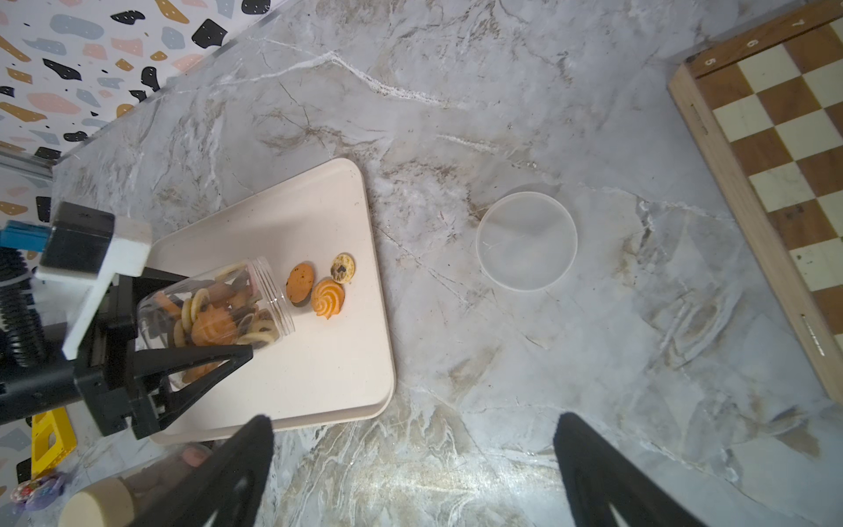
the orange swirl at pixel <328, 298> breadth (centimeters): 3
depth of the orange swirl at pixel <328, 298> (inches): 13
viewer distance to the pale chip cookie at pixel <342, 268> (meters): 0.33
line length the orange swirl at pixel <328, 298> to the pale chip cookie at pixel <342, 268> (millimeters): 35
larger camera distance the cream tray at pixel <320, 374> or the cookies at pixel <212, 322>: cream tray
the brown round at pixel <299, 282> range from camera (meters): 0.34
